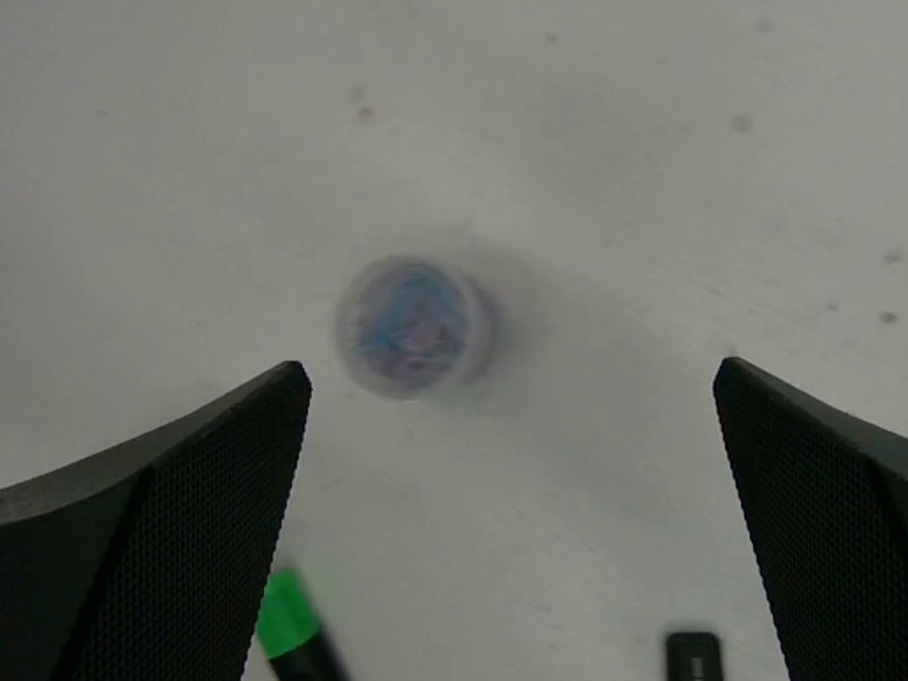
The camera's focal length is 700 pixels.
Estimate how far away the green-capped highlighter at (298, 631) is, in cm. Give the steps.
Real size ≈ 2.7 cm
Edge pixels: (263, 649), (318, 622)
Size in pixels = √((318 - 263)² + (649 - 622)²) = 61 px
Distance = focal length × real size / size in pixels = 700 × 2.7 / 61 = 31.0 cm
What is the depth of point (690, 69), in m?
0.32
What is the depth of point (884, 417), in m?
0.30
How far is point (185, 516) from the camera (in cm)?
9.4
